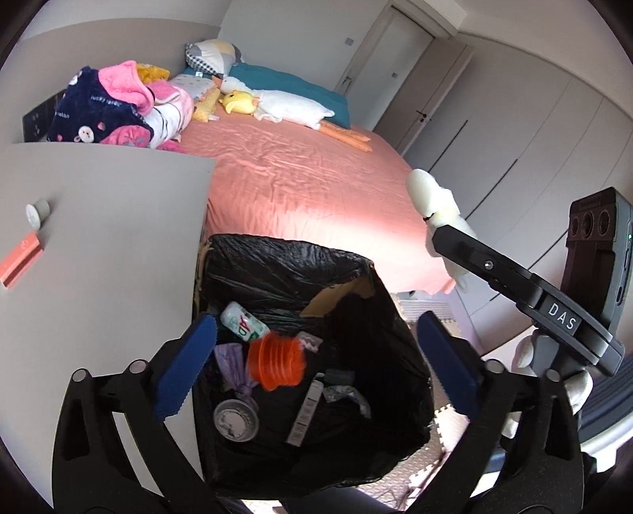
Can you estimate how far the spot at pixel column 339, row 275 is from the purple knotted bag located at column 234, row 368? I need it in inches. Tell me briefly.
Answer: Close to 10.7 inches.
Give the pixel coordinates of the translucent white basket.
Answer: The camera can't see the translucent white basket from here.
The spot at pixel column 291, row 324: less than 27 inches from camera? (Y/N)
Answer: Y
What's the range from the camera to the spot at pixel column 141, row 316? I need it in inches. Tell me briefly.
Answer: About 6.2 inches from the camera.
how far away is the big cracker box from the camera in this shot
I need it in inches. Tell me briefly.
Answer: I can't tell, because I don't see any big cracker box.
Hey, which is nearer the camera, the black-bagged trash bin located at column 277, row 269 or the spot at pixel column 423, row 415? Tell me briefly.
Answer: The spot at pixel column 423, row 415 is nearer.
